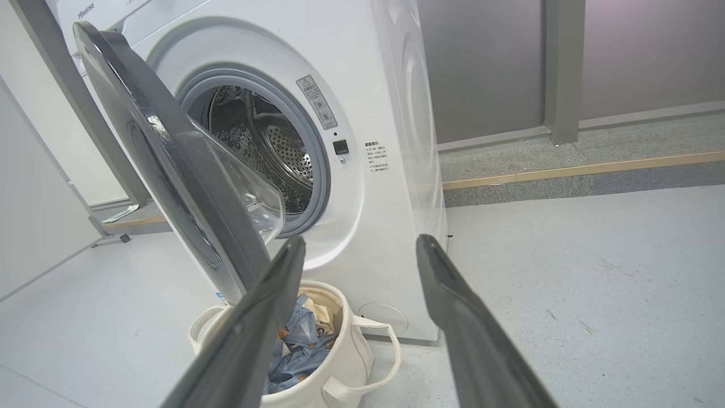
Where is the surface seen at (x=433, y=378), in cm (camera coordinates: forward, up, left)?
(55.7, -36.0, -14.8)

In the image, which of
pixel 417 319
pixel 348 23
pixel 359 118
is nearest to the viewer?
pixel 348 23

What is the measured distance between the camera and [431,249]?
9.5cm

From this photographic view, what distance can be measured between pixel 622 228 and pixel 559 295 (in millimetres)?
350

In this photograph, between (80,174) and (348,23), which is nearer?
(348,23)

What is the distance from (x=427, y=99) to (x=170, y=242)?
5.510ft

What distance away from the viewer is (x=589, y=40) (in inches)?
37.84

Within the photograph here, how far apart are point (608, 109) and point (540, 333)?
999mm

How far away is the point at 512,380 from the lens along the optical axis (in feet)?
0.182

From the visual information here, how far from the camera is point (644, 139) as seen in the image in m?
0.945

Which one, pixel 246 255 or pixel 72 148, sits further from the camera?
pixel 72 148

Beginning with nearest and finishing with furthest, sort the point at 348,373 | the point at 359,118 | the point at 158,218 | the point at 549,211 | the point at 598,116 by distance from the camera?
the point at 359,118 < the point at 348,373 < the point at 549,211 < the point at 598,116 < the point at 158,218

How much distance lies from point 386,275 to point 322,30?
422 mm

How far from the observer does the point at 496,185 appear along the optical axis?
103.3 centimetres

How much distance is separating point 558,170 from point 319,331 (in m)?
0.938

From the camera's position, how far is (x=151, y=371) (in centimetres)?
77.0

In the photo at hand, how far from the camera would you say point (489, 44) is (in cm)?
109.2

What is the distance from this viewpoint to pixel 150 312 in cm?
103.8

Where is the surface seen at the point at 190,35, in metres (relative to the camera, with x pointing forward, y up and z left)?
(0.437, 0.266, 0.272)

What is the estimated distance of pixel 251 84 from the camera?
443 millimetres

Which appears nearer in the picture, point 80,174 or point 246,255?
point 246,255

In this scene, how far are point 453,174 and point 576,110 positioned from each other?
0.508m

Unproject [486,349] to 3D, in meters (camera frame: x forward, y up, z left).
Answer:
(0.063, -0.034, -0.029)
